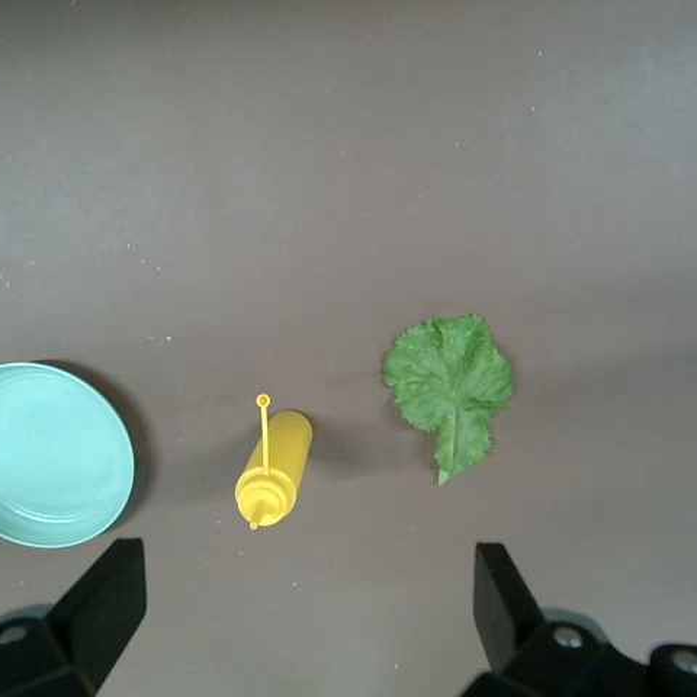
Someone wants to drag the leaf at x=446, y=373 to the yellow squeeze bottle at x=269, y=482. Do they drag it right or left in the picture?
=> Left
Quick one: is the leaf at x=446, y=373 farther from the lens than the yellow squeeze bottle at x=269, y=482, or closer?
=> Farther
